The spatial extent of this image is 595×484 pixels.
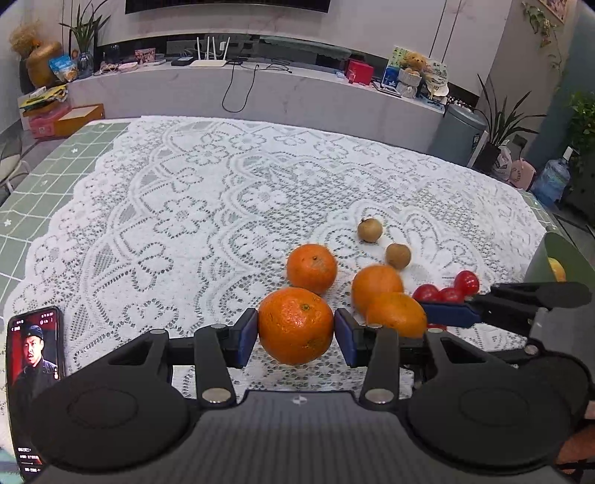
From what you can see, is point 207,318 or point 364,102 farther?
point 364,102

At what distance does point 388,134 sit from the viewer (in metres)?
1.483

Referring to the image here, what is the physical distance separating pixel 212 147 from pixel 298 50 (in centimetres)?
143.8

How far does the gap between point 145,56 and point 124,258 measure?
179.3cm

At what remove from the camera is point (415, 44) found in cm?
125.1

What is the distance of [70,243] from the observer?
225 millimetres

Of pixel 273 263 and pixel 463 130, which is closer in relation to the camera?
pixel 273 263

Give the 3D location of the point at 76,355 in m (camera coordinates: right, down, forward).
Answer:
(-0.179, 0.086, 0.158)

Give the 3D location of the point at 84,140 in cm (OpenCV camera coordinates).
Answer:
(-40.2, -20.2, 37.5)

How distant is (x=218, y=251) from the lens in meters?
0.258

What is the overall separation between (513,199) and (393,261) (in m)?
0.476

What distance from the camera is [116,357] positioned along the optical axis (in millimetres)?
68

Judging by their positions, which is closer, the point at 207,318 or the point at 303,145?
the point at 207,318

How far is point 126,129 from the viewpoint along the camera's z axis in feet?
1.356

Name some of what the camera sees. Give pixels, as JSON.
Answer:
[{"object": "phone", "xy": [35, 372]}, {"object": "green container", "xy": [558, 250]}, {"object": "yellow fruit", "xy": [557, 268]}, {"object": "white lace cloth", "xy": [205, 194]}]

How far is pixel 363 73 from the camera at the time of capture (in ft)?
4.350

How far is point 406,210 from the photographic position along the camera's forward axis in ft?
1.179

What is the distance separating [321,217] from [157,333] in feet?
0.823
